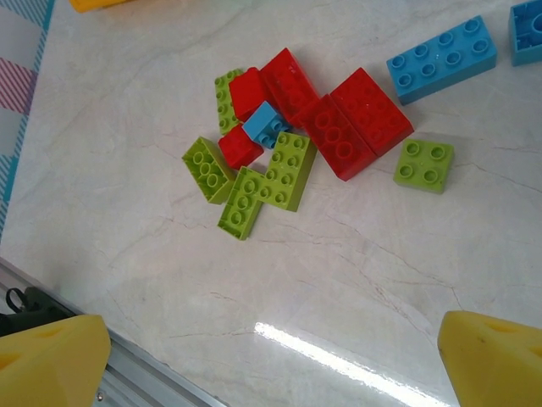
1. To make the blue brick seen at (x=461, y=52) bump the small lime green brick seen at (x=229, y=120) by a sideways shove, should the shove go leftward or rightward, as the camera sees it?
Leftward.
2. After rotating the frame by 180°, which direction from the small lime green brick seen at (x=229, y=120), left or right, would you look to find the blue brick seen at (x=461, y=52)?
Left.
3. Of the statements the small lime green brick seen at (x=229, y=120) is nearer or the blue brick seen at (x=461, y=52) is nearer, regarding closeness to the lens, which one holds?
The blue brick is nearer.
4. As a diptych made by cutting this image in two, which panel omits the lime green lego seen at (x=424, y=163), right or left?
Left.
